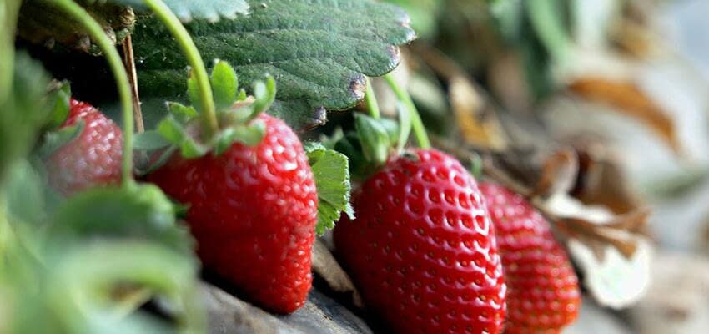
Question: need width of the ripe red strawberry at (252, 214)
Answer in cm. Answer in JSON.
Answer: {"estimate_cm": 3.7}

Question: Could you figure out which of the fallen leaf at (614, 272) and the green calyx at (226, 113) is farther away? Answer in JSON.
Answer: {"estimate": "fallen leaf"}

Question: Jaw opening for the green stem at (412, 112), in cm? Answer in JSON.
Answer: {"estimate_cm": 0.2}

Question: Give an estimate of the overall length of the green calyx at (226, 113). Answer in cm. Answer in JSON.
Answer: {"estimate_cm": 3.2}

Question: I need the width of the fallen leaf at (614, 272). Answer in cm. Answer in JSON.
Answer: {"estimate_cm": 2.7}

Question: How far is it from the green calyx at (226, 113) over to the fallen leaf at (614, 272), in cm? Answer in JSON.
Answer: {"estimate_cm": 18.9}

Question: Depth of the ripe red strawberry at (252, 214) from the viewer, in cm? Answer in JSON.
Answer: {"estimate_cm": 28.7}

Question: How far apart are the green stem at (412, 112) and the ripe red strawberry at (252, 214) in real space, point to point, in cm? Answer in JSON.
Answer: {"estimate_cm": 9.7}

